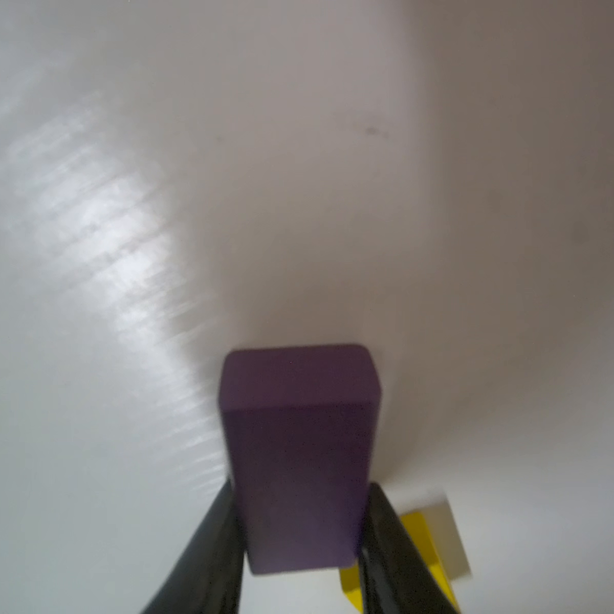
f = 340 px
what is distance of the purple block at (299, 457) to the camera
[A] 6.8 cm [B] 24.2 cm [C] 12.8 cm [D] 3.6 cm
[A] 6.8 cm
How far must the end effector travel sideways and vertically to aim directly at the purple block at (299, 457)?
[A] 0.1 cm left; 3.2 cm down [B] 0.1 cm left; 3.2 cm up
[B] 0.1 cm left; 3.2 cm up
